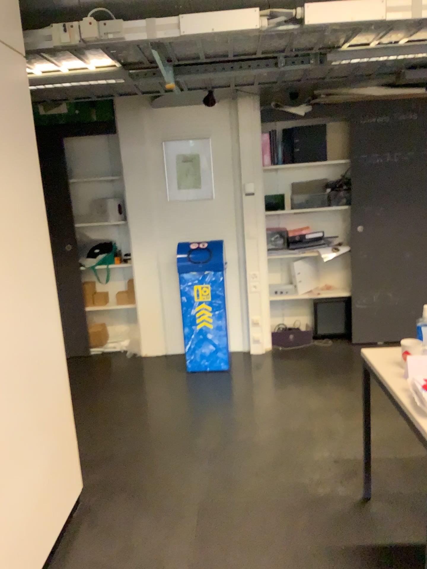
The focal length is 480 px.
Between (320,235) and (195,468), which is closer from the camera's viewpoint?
(195,468)

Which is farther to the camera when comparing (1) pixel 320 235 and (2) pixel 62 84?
(1) pixel 320 235

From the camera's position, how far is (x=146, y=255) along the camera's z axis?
4.30 meters

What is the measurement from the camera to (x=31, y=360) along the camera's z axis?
189 cm

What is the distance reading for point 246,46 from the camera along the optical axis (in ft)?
7.57

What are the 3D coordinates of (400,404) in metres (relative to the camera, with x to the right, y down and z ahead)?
(0.64, 0.42, 1.63)

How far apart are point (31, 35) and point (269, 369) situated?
9.53 feet

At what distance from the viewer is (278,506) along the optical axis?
224 cm

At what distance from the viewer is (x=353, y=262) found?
14.0 ft

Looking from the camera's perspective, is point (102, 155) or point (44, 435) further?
point (102, 155)

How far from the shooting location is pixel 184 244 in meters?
3.89

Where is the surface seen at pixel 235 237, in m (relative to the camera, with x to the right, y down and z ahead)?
(0.19, -0.40, 4.22)

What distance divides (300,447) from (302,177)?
254 cm

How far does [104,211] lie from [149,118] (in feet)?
3.24

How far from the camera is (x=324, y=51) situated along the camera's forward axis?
7.99 feet

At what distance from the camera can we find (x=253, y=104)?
3.97 m

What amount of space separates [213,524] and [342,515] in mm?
584

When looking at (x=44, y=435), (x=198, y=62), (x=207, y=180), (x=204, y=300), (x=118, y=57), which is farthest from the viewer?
(x=207, y=180)

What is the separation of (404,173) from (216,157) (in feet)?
5.35

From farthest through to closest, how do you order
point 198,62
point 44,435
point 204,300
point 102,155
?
point 102,155 > point 204,300 > point 198,62 > point 44,435

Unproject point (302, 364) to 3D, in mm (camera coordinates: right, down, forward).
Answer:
(748, 694, 4047)

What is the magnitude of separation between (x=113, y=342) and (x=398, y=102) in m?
3.35

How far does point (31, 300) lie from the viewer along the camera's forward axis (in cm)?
192
